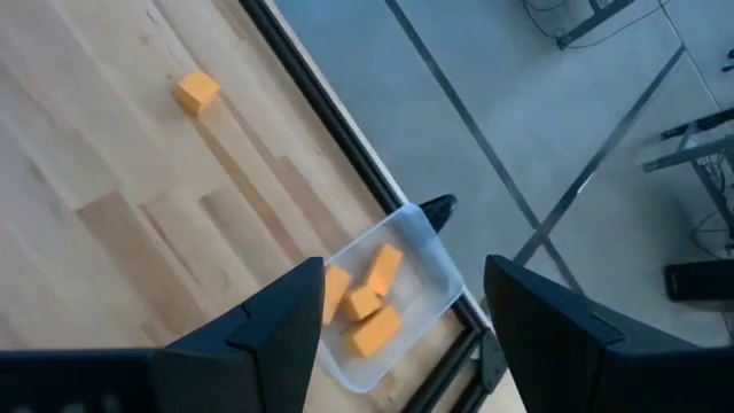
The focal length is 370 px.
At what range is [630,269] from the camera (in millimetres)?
2411

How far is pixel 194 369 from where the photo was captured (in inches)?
1.68

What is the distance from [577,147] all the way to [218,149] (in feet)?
8.409

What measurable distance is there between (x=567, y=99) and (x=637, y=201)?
2.991ft

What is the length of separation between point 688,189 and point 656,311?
4.321 ft

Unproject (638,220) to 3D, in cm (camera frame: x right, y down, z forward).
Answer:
(186.8, 8.8, 259.9)

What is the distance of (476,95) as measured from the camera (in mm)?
2075

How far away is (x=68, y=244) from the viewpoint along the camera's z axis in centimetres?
32.3

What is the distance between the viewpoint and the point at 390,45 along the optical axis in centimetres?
183.1

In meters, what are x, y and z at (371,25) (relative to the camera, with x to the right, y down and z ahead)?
(-0.012, -0.888, 1.801)

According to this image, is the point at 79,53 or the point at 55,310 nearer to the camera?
the point at 55,310

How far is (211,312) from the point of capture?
367mm

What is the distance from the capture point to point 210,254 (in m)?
0.380

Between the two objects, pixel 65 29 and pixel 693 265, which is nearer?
pixel 65 29

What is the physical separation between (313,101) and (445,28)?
6.189ft

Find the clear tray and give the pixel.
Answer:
(427, 265)

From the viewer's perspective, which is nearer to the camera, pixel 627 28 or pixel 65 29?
pixel 65 29

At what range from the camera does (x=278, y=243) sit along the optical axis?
41.7 centimetres
